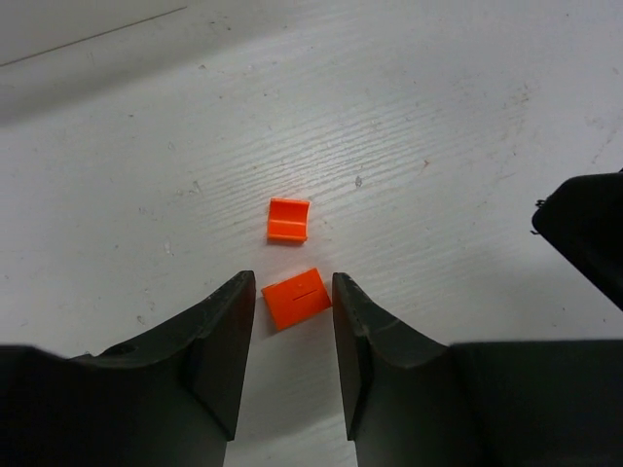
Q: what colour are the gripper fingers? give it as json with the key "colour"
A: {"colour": "black"}
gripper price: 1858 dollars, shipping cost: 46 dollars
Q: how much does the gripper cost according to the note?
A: 1858 dollars
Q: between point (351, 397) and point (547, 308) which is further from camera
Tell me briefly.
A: Point (547, 308).
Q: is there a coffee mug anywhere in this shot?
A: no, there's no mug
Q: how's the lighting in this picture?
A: it's fairly dim and soft, with gentle shadows on the surface.
